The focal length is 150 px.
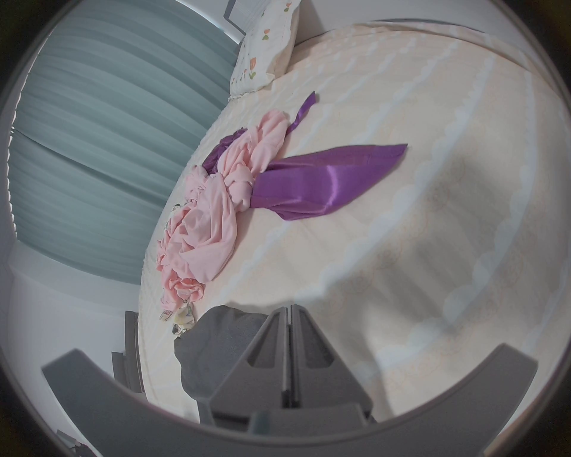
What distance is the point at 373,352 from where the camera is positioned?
81mm

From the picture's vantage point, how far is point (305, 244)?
14.8 cm

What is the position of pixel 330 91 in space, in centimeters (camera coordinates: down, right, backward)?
(-22.1, 7.3, -19.2)

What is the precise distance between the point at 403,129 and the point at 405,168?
0.047 m

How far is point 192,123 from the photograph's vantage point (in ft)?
3.350

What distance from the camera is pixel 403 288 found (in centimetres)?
8.5

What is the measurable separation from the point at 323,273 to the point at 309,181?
84 mm

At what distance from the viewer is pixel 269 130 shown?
21.2 centimetres

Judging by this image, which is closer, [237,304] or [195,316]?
[237,304]

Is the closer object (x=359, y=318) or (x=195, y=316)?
(x=359, y=318)

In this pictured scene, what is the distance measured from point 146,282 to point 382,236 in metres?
1.268

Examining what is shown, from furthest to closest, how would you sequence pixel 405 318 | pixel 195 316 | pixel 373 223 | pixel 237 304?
1. pixel 195 316
2. pixel 237 304
3. pixel 373 223
4. pixel 405 318

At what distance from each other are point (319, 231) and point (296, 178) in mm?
56

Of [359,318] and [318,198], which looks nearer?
[359,318]

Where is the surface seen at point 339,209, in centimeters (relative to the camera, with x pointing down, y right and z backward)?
(-1.8, 5.0, -13.5)

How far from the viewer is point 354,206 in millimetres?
127

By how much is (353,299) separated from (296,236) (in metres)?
0.080

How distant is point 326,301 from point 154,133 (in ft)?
5.311

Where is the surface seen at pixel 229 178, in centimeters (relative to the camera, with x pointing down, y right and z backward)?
(-6.8, -7.4, -19.6)

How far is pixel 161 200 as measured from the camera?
4.309ft

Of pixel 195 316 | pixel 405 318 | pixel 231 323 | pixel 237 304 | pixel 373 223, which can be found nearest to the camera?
pixel 405 318

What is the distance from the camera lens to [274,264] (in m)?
0.165

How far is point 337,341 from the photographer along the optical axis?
101mm
